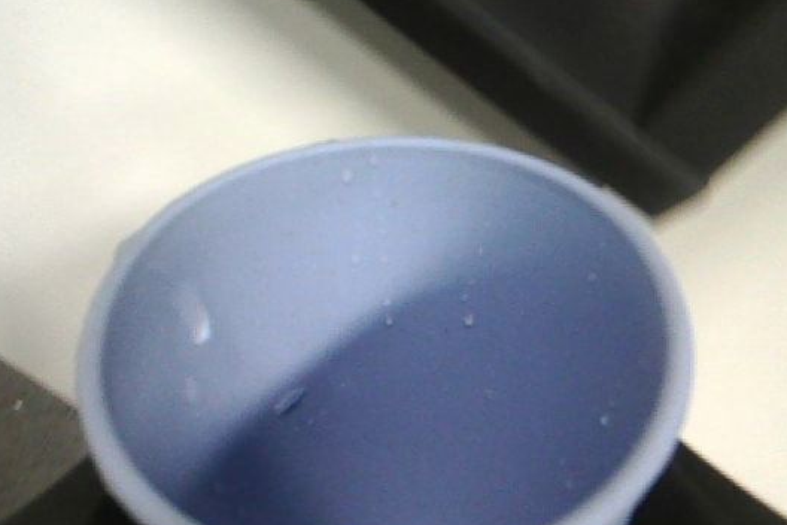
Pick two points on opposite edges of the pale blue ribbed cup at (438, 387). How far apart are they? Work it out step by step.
Actual size ≈ 8.2 cm
Edges: (79, 387), (689, 387)
Apparent size = 689 - 79 = 610 px
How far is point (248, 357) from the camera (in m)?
0.14
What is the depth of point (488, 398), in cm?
15.6
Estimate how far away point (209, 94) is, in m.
0.37
